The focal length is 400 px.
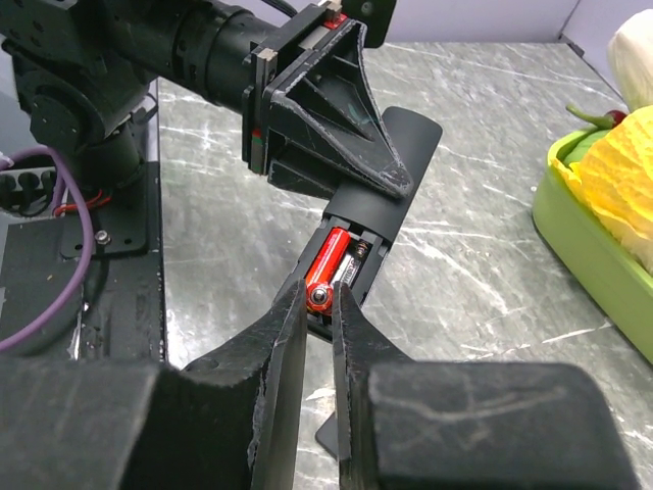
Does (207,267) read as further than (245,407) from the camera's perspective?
Yes

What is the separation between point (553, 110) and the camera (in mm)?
602

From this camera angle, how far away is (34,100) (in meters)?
0.285

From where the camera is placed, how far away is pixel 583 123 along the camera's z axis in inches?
23.34

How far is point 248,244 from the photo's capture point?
0.389 m

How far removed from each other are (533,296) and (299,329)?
35.7 centimetres

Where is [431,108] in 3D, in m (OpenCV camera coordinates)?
(0.135, -0.186, 0.556)

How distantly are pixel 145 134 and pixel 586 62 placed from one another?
73.7cm

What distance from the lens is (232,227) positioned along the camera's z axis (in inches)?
15.63

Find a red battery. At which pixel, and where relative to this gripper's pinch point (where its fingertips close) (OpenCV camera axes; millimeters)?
(328, 267), offset (3, -7, 30)

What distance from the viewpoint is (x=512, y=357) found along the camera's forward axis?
362mm

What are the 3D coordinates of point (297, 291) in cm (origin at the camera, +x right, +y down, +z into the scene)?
(-1.2, 1.6, 13.3)

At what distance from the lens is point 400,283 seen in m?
0.389

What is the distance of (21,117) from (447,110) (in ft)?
1.697

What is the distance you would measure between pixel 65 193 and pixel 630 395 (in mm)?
560

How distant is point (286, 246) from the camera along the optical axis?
15.49 inches

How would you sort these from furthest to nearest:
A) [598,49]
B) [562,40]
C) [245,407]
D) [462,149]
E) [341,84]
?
1. [562,40]
2. [598,49]
3. [462,149]
4. [341,84]
5. [245,407]

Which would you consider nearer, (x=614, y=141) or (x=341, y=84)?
(x=341, y=84)
